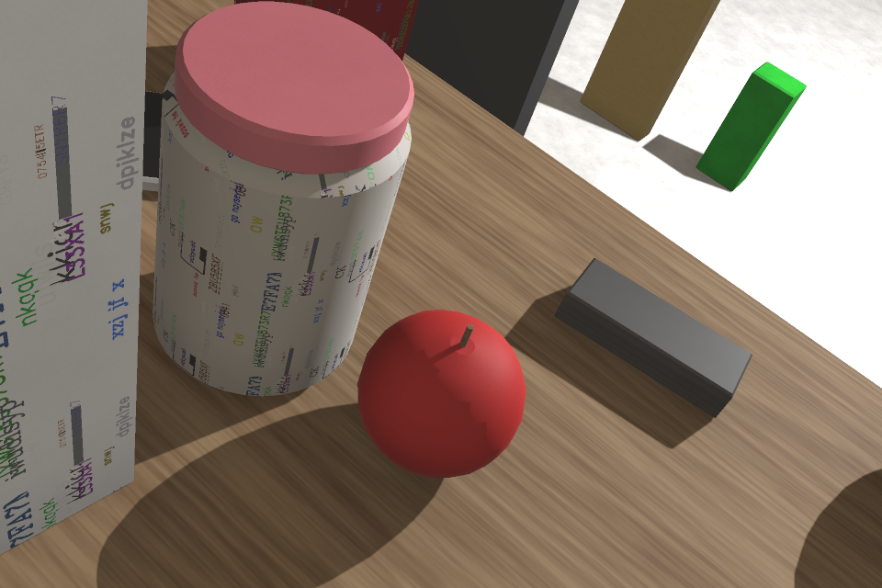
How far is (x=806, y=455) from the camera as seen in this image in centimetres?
41.3

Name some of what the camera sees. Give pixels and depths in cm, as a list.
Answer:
- block (654,337): 41.3 cm

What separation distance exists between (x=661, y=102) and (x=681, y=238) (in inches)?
13.03

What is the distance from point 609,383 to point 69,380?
0.24 meters

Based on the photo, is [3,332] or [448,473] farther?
[448,473]

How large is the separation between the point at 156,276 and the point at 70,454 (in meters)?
0.08

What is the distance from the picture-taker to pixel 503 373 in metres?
0.32

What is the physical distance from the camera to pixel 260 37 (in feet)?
0.96

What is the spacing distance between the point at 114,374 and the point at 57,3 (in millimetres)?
127

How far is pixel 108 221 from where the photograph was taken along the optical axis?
22.0cm

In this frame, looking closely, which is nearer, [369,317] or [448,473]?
[448,473]

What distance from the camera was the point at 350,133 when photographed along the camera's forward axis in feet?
0.89

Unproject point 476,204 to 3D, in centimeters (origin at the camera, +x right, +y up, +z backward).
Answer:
(1.9, 4.8, -47.4)

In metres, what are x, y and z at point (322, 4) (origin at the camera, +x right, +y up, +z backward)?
(-0.058, 0.142, -0.437)

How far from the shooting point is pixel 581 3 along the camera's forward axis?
2.38 metres

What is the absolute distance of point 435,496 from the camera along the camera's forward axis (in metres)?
0.35

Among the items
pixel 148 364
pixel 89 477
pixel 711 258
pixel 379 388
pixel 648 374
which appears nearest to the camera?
pixel 89 477

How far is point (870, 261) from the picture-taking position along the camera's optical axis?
191.2 cm
